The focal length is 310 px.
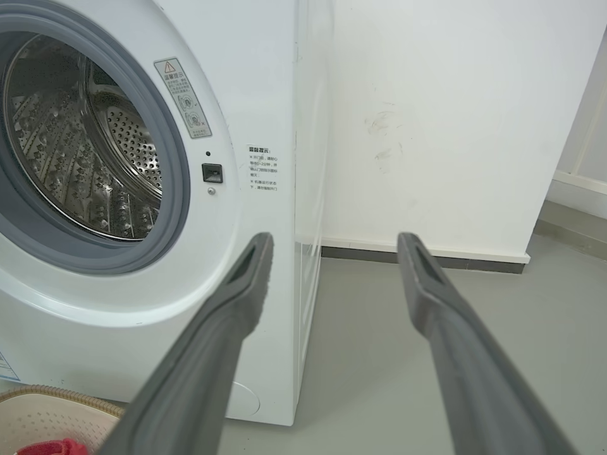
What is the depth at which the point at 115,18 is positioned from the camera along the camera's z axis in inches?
12.24

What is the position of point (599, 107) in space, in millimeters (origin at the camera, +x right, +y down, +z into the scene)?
(1183, -485, 1110)

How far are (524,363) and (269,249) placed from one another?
0.817 m

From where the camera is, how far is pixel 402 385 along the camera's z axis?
2.142 ft

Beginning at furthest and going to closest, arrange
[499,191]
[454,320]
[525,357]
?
[499,191] → [525,357] → [454,320]

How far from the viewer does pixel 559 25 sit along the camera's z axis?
704mm

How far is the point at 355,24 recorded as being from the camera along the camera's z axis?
0.781 metres

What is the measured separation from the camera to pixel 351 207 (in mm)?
1006

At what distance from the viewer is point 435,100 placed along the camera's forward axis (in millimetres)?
828

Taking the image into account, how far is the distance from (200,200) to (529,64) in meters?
0.897

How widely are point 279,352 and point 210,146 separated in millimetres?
308

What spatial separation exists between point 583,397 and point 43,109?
1.278m

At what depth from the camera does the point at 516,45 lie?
73.9cm

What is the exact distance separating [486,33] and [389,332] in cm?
80.6

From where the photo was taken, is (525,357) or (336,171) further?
(336,171)

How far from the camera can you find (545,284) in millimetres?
943

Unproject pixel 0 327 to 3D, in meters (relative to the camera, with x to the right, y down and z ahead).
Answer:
(-0.513, 0.170, 0.546)

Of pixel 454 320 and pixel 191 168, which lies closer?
pixel 454 320

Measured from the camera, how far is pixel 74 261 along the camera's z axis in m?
0.472

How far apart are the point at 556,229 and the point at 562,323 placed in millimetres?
587

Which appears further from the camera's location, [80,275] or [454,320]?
[80,275]

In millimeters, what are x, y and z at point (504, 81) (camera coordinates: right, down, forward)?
(539, -394, 778)

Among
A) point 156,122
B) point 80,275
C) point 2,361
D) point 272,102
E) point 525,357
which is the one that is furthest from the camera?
point 525,357
